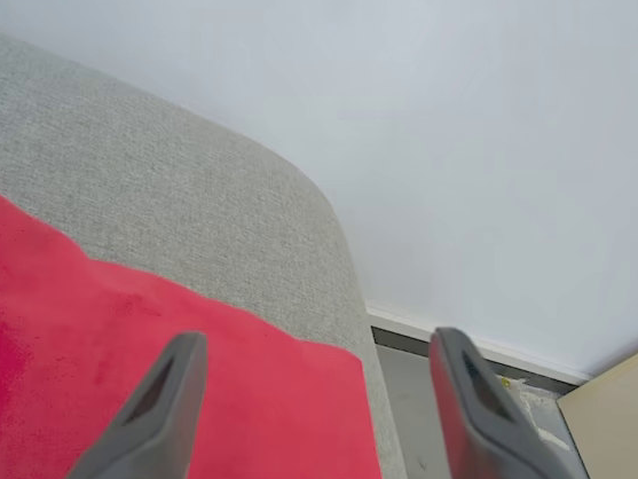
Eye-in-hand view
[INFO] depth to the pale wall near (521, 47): 22.0 inches
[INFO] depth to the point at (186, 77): 21.3 inches
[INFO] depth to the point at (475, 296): 32.0 inches
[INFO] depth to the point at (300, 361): 9.9 inches
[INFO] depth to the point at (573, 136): 24.8 inches
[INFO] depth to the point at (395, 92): 22.7 inches
